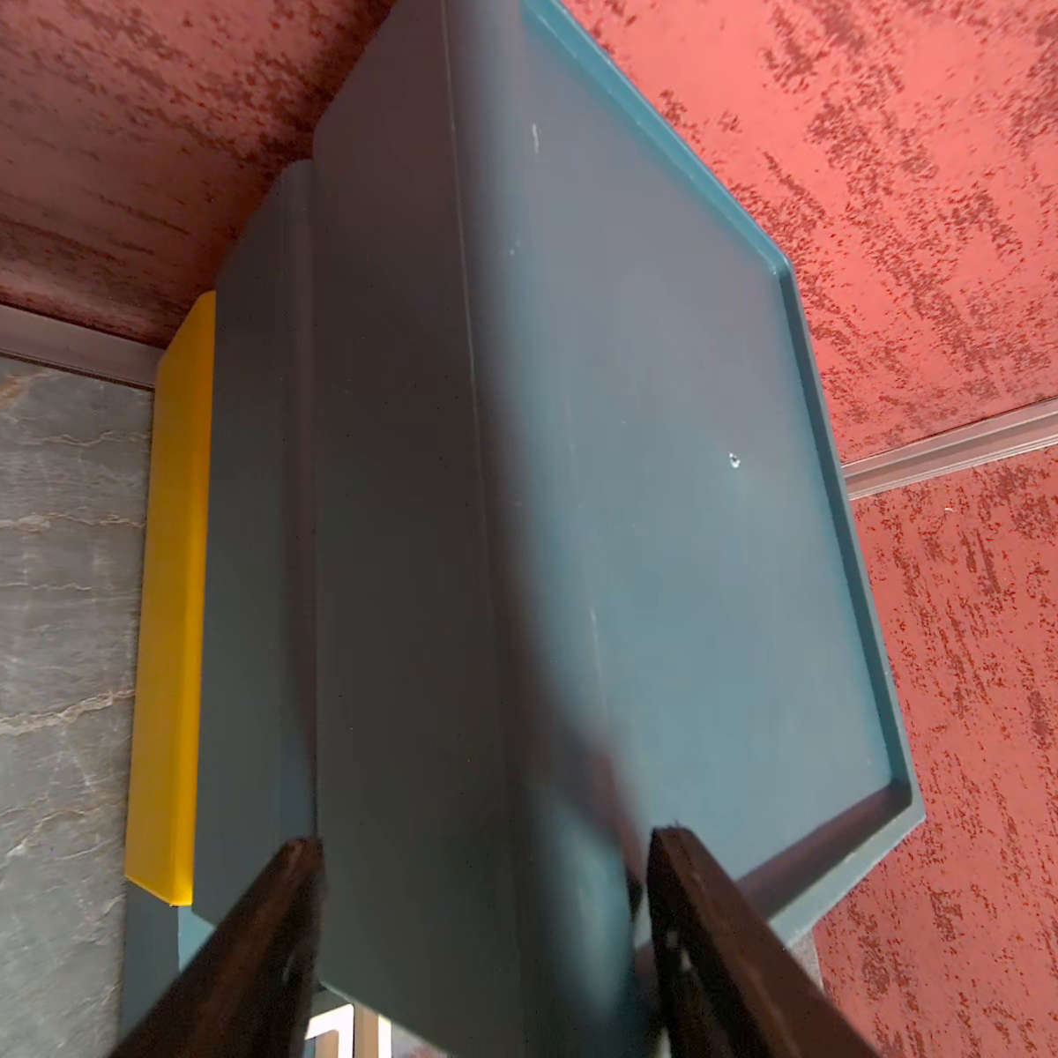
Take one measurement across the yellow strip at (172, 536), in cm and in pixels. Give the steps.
True size ≈ 19.5 cm
Edges: (157, 897), (182, 324)
Size in the image = √((182 - 157)² + (897 - 324)²) = 574 px
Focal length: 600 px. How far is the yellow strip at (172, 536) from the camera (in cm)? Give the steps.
Distance from the camera = focal length × true size / size in the image = 600 × 19.5 / 574 = 20.4 cm
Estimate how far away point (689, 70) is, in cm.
19.7
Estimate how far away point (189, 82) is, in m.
0.18
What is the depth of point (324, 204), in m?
0.16
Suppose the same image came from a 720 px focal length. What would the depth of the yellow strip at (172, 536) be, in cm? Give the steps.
Distance from the camera = focal length × true size / size in the image = 720 × 19.5 / 574 = 24.5 cm
